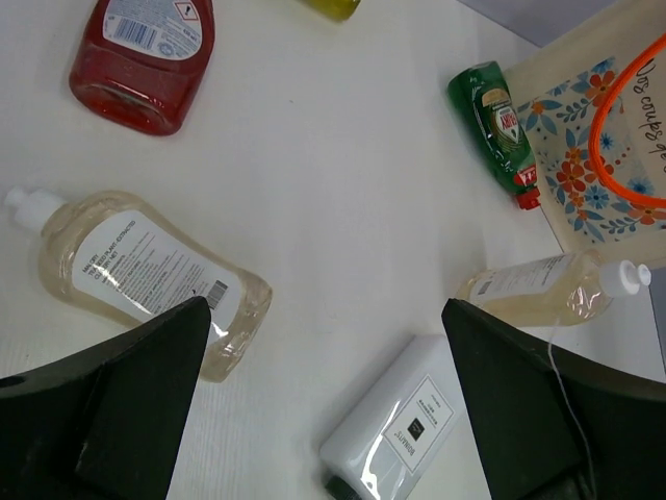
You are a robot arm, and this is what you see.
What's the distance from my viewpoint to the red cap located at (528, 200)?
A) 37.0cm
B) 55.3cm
B) 55.3cm
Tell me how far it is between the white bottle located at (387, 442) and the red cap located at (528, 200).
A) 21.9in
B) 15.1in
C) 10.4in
B) 15.1in
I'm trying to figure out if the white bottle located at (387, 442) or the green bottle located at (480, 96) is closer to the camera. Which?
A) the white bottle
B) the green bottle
A) the white bottle
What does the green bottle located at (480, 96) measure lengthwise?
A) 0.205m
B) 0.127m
A) 0.205m
